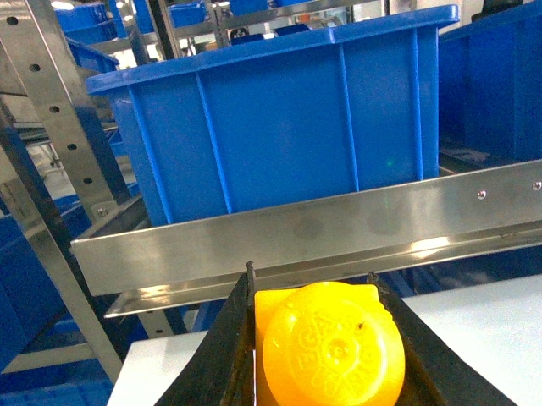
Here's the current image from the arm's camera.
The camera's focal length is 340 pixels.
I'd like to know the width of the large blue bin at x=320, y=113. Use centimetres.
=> 15.2 centimetres
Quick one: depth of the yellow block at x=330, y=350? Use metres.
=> 0.063 metres
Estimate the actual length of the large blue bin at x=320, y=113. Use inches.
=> 12.0 inches
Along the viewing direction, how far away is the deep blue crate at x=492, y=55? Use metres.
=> 0.388 metres
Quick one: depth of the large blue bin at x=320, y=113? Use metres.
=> 0.324 metres
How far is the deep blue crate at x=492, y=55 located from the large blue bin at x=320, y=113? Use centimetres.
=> 23.3 centimetres
